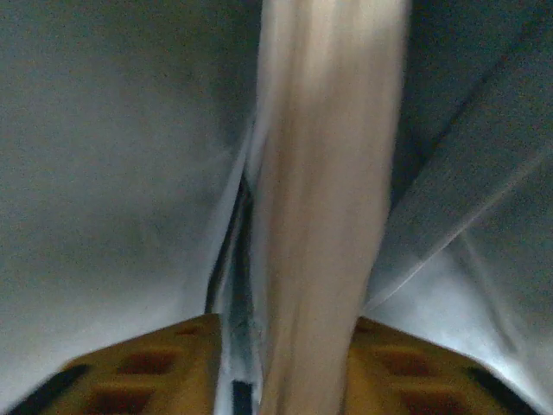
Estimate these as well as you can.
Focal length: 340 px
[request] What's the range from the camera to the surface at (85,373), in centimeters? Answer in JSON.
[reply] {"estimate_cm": 6.1}
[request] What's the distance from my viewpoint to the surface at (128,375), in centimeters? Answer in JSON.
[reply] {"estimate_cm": 6.1}
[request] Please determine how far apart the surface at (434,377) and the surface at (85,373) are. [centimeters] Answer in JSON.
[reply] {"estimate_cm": 6.4}
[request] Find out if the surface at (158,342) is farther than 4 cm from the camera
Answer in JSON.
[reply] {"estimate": true}
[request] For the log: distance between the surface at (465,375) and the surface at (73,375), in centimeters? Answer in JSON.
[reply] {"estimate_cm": 7.1}
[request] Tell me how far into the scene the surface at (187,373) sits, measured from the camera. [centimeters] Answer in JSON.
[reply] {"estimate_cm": 6.5}
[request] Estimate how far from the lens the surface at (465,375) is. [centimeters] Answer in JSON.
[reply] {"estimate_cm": 6.1}
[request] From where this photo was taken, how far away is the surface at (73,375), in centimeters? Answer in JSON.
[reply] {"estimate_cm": 6.1}
